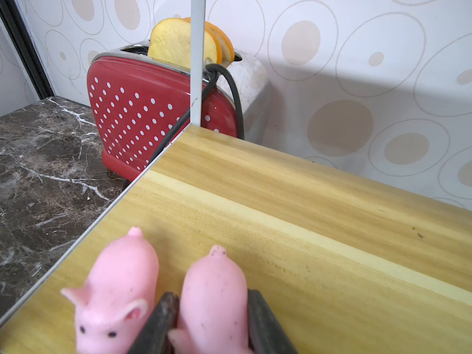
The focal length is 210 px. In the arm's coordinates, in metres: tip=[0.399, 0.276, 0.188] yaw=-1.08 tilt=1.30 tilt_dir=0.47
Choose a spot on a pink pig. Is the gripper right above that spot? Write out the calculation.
Pink pig: at (114, 301)
Where the gripper would land: (212, 301)
Error right in the picture ≈ -0.040 m
Error up in the picture ≈ -0.006 m
Picture right, in the arm's axes = (cos(yaw), sin(yaw)) = (cos(-1.08), sin(-1.08)) = (0.471, -0.882)
Picture up, in the arm's axes = (-sin(yaw), cos(yaw)) = (0.882, 0.471)
Move = error right × picture right + error up × picture up = -0.040 × (0.471, -0.882) + (-0.006) × (0.882, 0.471) = (-0.024, 0.032) m
Target = tip + move = (0.399, 0.276) + (-0.024, 0.032) = (0.375, 0.308) m
Length of the move = √((-0.024)² + 0.032²) = 0.040 m
Lined up (within 0.02 m)? 0.040 ≥ 0.02, so no
